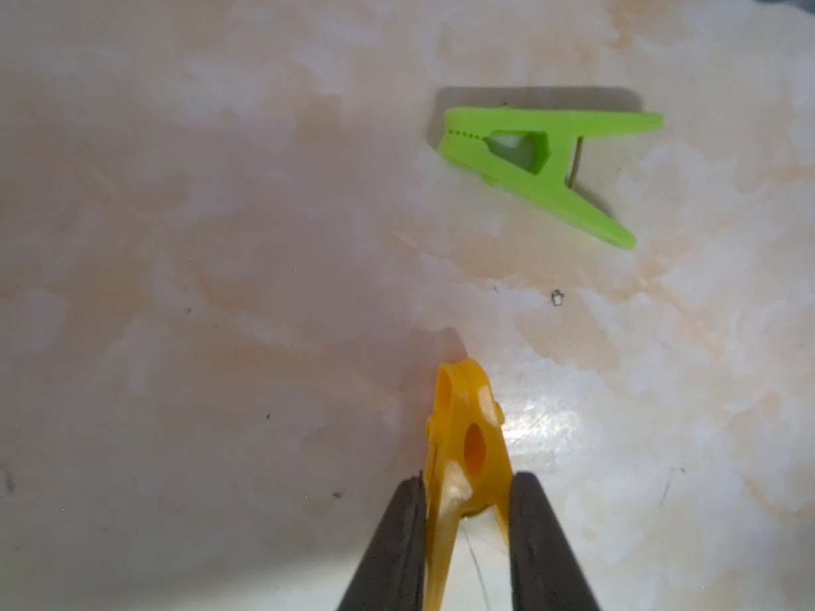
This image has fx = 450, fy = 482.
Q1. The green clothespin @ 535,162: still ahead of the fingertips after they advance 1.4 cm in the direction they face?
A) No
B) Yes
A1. B

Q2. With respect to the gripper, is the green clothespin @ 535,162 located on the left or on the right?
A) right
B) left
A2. A

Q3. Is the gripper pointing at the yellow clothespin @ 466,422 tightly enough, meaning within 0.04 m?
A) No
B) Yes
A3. B

